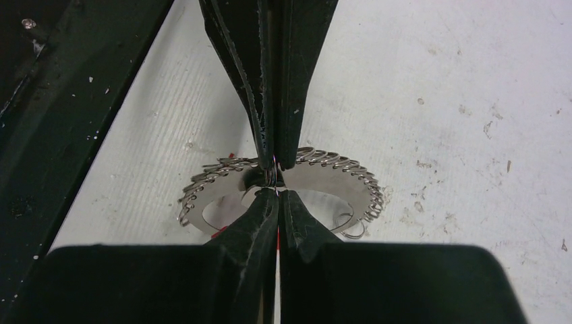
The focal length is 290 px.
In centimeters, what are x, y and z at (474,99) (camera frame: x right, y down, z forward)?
(19.2, -6.2, 29.2)

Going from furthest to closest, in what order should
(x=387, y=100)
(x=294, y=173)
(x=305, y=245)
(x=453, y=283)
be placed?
(x=387, y=100) > (x=294, y=173) > (x=305, y=245) > (x=453, y=283)

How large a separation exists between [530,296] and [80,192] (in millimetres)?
385

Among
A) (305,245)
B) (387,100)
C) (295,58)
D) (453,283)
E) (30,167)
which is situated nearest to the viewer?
(453,283)

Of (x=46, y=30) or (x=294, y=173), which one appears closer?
(x=294, y=173)

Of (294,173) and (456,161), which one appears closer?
(294,173)

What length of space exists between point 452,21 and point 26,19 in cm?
38.3

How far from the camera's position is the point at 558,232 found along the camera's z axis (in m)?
0.283

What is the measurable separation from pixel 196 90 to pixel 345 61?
0.444ft

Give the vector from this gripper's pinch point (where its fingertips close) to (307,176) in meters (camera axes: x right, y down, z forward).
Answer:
(0.016, -0.010, 0.017)

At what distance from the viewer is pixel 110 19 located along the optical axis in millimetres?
231

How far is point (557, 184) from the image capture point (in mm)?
294

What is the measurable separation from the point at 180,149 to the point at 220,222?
63 mm

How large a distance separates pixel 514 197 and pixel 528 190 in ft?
0.064

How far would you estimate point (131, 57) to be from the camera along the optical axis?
0.229m

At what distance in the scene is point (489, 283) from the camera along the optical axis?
1.24 inches

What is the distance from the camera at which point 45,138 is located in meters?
0.206

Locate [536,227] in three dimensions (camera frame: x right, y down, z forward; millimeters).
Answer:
(243, 64, 278)

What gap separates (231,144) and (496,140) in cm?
25.9

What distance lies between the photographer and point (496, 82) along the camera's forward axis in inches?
11.92

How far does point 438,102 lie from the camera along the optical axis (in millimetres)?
282

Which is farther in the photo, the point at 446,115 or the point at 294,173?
the point at 446,115

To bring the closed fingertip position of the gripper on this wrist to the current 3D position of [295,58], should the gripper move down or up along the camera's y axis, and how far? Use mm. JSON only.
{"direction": "up", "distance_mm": 53}

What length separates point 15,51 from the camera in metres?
0.210

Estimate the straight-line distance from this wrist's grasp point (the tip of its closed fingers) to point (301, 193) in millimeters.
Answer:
90

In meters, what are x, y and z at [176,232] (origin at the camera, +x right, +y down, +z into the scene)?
(-0.078, 0.051, 0.212)

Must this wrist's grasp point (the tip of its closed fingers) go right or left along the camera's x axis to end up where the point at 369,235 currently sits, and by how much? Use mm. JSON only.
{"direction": "right", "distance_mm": 74}
